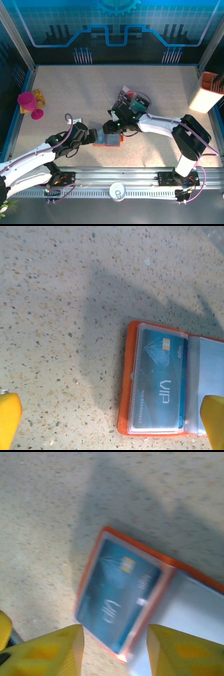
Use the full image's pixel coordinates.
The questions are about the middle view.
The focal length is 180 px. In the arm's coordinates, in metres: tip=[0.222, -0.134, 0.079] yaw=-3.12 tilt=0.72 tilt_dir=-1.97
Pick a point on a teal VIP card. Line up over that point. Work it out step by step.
Teal VIP card: pixel (161, 380)
Going straight down, the gripper lands at: (83, 390)
Error right in the picture ≈ 0.068 m
Error up in the picture ≈ 0.009 m
Picture right, in the arm's axes = (cos(yaw), sin(yaw)) = (cos(-3.12), sin(-3.12)) = (-1.000, -0.022)
Picture up, in the arm's axes = (-sin(yaw), cos(yaw)) = (0.022, -1.000)
Move = error right · picture right + error up · picture up = 0.068 · (-1.000, -0.022) + 0.009 · (0.022, -1.000) = (-0.068, -0.010) m
Goal = tip + move = (0.222, -0.134) + (-0.068, -0.010) = (0.154, -0.144) m
Distance to move = √((-0.068)² + (-0.010)²) = 0.069 m
Already lined up (within 0.02 m)? 0.069 ≥ 0.02, so no
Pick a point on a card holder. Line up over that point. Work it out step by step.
Card holder: pixel (124, 405)
Going straight down, the gripper lands at: (83, 390)
Error right in the picture ≈ 0.033 m
Error up in the picture ≈ -0.013 m
Picture right, in the arm's axes = (cos(yaw), sin(yaw)) = (cos(-3.12), sin(-3.12)) = (-1.000, -0.022)
Picture up, in the arm's axes = (-sin(yaw), cos(yaw)) = (0.022, -1.000)
Move = error right · picture right + error up · picture up = 0.033 · (-1.000, -0.022) + (-0.013) · (0.022, -1.000) = (-0.033, 0.012) m
Goal = tip + move = (0.222, -0.134) + (-0.033, 0.012) = (0.189, -0.122) m
Distance to move = √((-0.033)² + 0.012²) = 0.035 m
Already lined up (within 0.02 m)? 0.035 ≥ 0.02, so no
